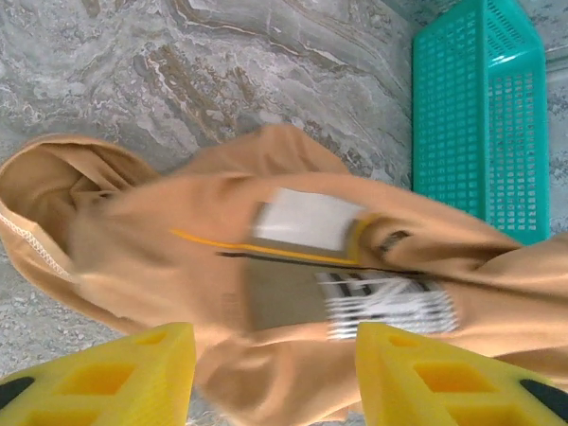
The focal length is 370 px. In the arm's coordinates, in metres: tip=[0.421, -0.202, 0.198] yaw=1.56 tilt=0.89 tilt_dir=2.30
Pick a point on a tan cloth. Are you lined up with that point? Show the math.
Tan cloth: at (139, 249)
Where the gripper would land if it went straight down: (104, 291)
Gap right in the image ≈ 0.015 m
Gap up in the image ≈ 0.021 m
Image right, in the arm's axes = (cos(yaw), sin(yaw)) = (cos(1.56), sin(1.56)) = (0.011, 1.000)
Image up, in the arm's axes = (-sin(yaw), cos(yaw)) = (-1.000, 0.011)
Move = gap right × image right + gap up × image up = 0.015 × (0.011, 1.000) + 0.021 × (-1.000, 0.011) = (-0.021, 0.015) m
Goal = tip + move = (0.421, -0.202) + (-0.021, 0.015) = (0.400, -0.187) m
Distance to move = √((-0.021)² + 0.015²) = 0.026 m
Lined up (within 0.02 m)? 0.026 ≥ 0.02, so no
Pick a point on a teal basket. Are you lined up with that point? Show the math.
Teal basket: at (480, 150)
Where the gripper would land if it went straight down: (104, 291)
Gap right in the image ≈ 0.370 m
Gap up in the image ≈ 0.124 m
Image right, in the arm's axes = (cos(yaw), sin(yaw)) = (cos(1.56), sin(1.56)) = (0.011, 1.000)
Image up, in the arm's axes = (-sin(yaw), cos(yaw)) = (-1.000, 0.011)
Move = gap right × image right + gap up × image up = 0.370 × (0.011, 1.000) + 0.124 × (-1.000, 0.011) = (-0.120, 0.371) m
Goal = tip + move = (0.421, -0.202) + (-0.120, 0.371) = (0.301, 0.169) m
Distance to move = √((-0.120)² + 0.371²) = 0.390 m
Lined up (within 0.02 m)? 0.390 ≥ 0.02, so no
